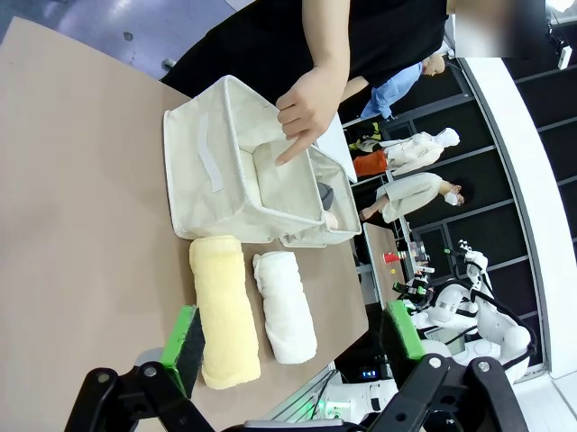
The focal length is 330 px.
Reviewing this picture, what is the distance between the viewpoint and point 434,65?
222.8 cm

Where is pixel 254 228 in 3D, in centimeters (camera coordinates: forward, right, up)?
(52.1, -5.3, -1.1)

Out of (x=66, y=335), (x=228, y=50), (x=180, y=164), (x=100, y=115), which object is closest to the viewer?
(x=66, y=335)

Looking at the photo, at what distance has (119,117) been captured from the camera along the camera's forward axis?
41.0 centimetres

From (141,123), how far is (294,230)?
0.34m

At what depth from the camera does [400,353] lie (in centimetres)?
10.7

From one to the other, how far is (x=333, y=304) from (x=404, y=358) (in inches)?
33.11

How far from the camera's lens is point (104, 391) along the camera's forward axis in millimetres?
79

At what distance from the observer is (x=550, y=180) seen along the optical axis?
10.675 feet

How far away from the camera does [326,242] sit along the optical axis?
33.39 inches

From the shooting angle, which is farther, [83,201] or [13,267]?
[83,201]

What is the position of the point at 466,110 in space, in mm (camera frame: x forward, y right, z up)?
(4091, 2601, 1620)

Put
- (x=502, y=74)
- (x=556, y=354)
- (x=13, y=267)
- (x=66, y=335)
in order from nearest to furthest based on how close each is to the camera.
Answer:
(x=13, y=267) < (x=66, y=335) < (x=556, y=354) < (x=502, y=74)

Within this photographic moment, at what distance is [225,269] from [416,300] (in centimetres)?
96.3

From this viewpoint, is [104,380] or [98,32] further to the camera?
[98,32]

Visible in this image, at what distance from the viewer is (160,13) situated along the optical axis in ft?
5.97

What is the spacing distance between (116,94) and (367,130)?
173.19 inches

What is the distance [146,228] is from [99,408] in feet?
1.20

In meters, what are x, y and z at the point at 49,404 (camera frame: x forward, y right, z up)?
(0.217, -0.230, -0.177)

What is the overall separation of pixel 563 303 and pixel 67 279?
467.1 cm

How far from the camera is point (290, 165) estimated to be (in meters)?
0.68

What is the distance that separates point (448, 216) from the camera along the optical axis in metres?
4.13

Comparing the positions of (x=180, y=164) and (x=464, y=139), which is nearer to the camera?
(x=180, y=164)
